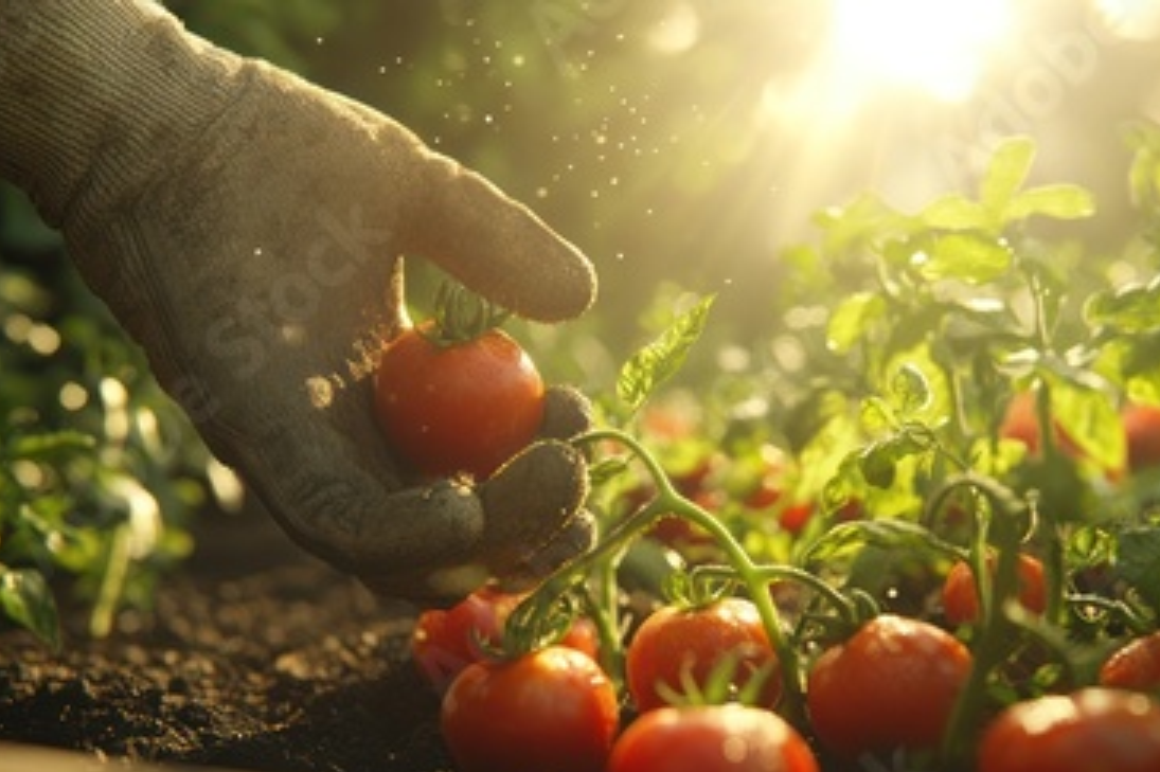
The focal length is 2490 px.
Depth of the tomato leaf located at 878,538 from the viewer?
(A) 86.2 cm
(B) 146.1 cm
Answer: A
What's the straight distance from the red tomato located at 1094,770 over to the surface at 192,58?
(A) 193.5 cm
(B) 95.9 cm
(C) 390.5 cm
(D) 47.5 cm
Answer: D
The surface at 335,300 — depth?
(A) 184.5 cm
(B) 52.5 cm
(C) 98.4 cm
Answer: C
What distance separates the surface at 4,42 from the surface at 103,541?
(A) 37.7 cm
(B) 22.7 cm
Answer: A
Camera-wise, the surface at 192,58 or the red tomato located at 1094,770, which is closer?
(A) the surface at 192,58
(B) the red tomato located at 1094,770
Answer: B
